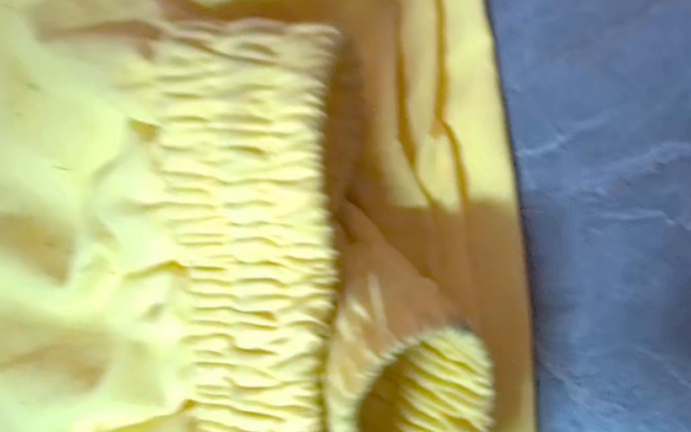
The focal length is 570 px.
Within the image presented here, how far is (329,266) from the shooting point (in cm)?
13.6

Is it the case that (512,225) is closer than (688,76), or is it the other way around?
(688,76)

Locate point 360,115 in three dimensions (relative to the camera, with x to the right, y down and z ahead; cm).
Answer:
(0.6, -2.6, 16.2)

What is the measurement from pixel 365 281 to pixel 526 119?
58 millimetres

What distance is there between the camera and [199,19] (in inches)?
6.39

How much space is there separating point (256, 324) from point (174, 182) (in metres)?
0.040

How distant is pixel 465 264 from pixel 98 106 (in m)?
0.110

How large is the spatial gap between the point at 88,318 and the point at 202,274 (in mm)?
64

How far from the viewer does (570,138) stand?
13.6 cm

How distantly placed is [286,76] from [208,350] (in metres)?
0.066

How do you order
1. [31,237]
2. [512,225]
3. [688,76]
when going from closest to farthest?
[688,76] < [512,225] < [31,237]

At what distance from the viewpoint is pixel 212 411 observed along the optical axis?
0.491ft

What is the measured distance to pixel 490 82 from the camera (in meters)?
0.151

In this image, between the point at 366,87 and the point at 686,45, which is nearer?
the point at 686,45

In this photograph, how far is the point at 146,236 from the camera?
0.175 meters

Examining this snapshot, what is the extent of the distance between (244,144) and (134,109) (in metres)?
0.037

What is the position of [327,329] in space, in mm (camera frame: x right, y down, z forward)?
(-3, 24, 134)

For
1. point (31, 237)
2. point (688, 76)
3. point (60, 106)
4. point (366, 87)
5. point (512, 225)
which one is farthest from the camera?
point (31, 237)

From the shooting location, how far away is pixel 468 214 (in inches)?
5.97

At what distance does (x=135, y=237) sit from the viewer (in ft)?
0.581

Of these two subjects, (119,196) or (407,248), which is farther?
(119,196)

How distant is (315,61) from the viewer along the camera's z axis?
143mm

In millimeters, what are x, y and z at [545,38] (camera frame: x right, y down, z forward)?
(53, -44, 142)
